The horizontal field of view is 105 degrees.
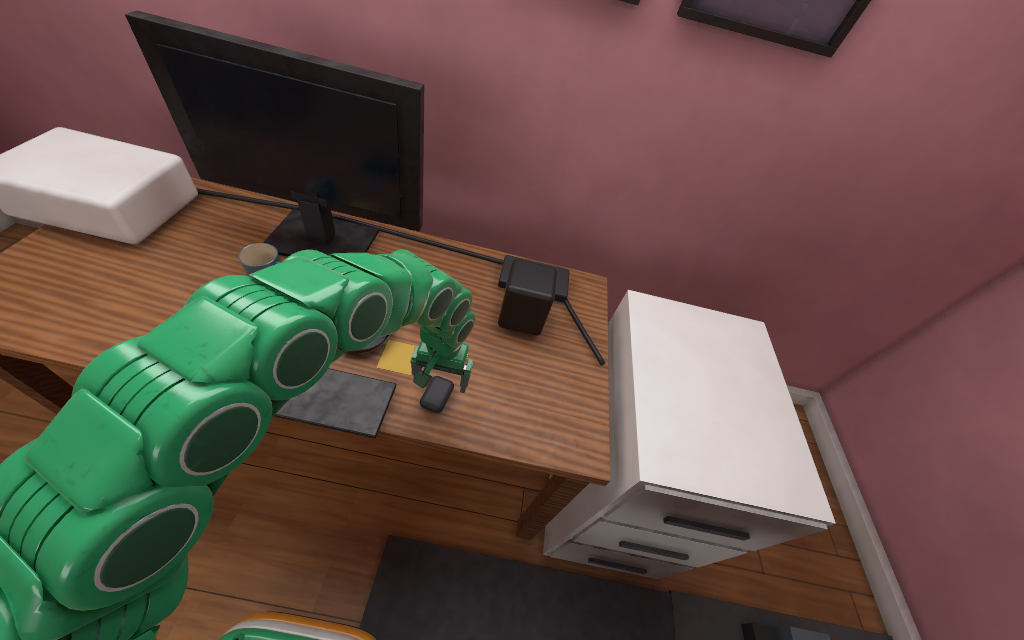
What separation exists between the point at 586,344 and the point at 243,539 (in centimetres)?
133.1

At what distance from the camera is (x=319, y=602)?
128.5cm

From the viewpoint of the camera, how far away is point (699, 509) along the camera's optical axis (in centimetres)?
87.7

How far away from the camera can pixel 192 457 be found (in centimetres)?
28.6

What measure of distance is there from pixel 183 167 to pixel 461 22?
916 mm

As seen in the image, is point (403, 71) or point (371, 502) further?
point (371, 502)

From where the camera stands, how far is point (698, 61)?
111.6 centimetres

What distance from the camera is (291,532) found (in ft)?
4.562

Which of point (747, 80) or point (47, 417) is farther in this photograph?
point (47, 417)

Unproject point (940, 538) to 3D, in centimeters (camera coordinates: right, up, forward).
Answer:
(158.2, -80.7, 146.9)

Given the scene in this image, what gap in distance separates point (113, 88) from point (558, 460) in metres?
1.994

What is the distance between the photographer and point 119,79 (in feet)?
4.602

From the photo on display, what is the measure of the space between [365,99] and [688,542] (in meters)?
1.355

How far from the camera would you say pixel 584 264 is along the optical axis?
1717 mm

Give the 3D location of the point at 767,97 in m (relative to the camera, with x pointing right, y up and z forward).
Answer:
(0.743, 0.647, 1.156)

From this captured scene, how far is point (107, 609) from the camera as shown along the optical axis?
28.1 centimetres

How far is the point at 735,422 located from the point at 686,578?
0.930 metres

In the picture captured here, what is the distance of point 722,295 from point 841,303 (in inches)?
18.61

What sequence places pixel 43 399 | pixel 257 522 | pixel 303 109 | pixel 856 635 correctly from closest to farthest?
pixel 303 109, pixel 43 399, pixel 257 522, pixel 856 635

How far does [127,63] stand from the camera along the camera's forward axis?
135.6 centimetres

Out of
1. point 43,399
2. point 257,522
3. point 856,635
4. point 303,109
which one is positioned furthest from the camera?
point 856,635

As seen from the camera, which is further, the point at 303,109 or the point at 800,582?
the point at 800,582

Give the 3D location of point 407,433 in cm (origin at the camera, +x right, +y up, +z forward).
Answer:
(-23.7, -25.7, 90.3)
